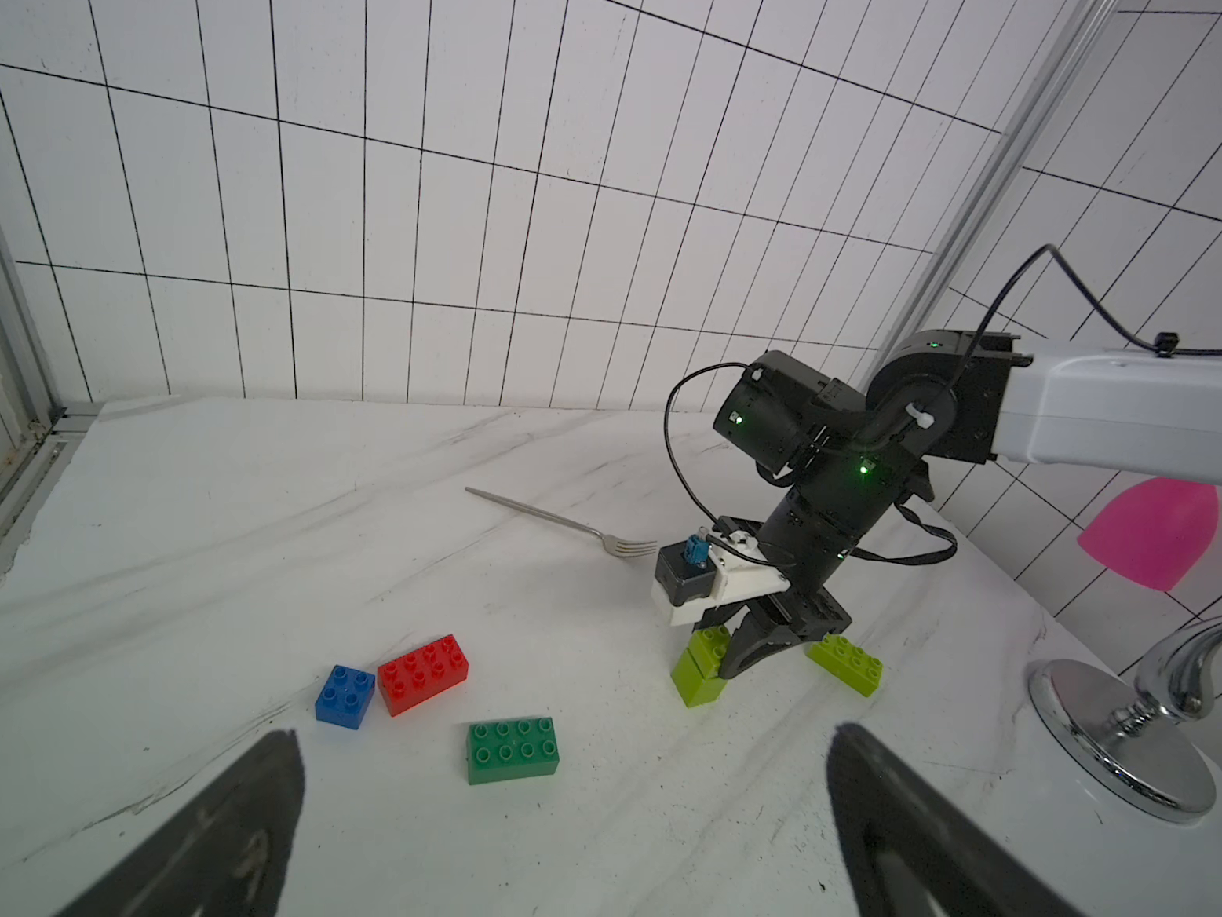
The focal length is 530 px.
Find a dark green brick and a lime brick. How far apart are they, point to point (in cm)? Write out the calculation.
Dark green brick: pixel (512, 748), depth ≈ 37.2 cm
Lime brick: pixel (848, 659), depth ≈ 51.0 cm
Offset across the image ≈ 31.2 cm
Depth offset = 51.0 − 37.2 = 13.8 cm
Total distance = √(offset across the image² + depth offset²) = √(31.2² + 13.8²) = 34.1 cm
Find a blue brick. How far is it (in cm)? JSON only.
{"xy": [345, 695], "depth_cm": 37.1}
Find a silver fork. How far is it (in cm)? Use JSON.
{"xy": [622, 549], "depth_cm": 56.6}
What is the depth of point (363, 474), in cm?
55.7
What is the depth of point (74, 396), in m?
0.600
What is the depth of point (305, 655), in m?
0.400
